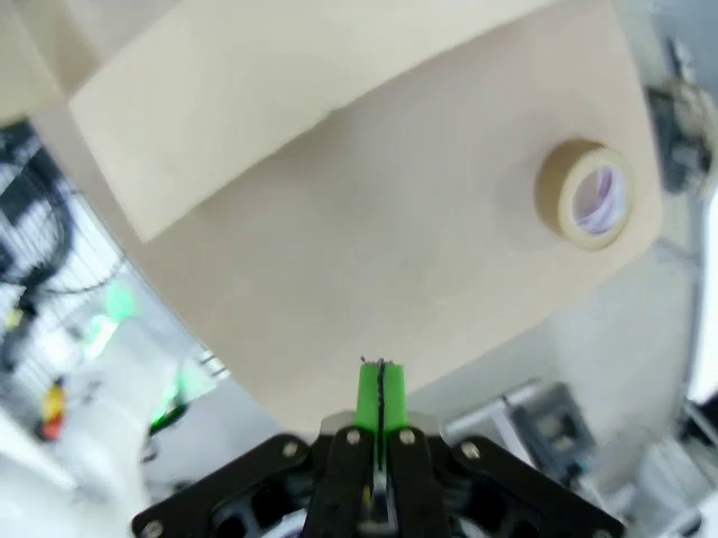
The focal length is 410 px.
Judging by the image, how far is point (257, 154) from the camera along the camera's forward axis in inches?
8.25

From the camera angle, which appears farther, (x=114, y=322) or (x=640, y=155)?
(x=114, y=322)

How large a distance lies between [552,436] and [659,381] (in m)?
0.959

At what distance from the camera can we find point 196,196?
21.5 centimetres

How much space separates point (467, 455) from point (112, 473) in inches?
17.02

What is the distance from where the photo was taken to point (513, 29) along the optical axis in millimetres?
325

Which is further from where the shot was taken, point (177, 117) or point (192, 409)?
point (192, 409)

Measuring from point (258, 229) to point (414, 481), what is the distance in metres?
0.329

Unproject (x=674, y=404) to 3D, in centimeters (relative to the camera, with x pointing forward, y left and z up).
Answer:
(227.0, -233.4, -92.4)

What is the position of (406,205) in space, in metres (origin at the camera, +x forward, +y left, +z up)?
(0.394, -0.046, 0.072)

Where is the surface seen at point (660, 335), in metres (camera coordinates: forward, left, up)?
(1.864, -1.713, -0.321)

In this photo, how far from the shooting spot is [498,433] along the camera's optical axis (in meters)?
1.932

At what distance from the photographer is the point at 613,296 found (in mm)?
1659

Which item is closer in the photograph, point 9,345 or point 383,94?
point 383,94

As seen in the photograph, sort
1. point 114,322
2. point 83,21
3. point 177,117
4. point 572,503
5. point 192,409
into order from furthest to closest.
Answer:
point 192,409, point 114,322, point 83,21, point 177,117, point 572,503

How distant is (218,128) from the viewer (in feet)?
0.680

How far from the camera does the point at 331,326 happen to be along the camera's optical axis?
0.444 m

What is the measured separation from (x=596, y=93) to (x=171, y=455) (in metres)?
2.129

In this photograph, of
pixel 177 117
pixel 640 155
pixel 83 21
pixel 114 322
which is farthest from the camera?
pixel 114 322

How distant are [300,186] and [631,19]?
161.9cm

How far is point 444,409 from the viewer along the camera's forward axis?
70.63 inches

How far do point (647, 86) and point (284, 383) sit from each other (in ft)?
5.649

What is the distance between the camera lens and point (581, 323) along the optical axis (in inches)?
66.83
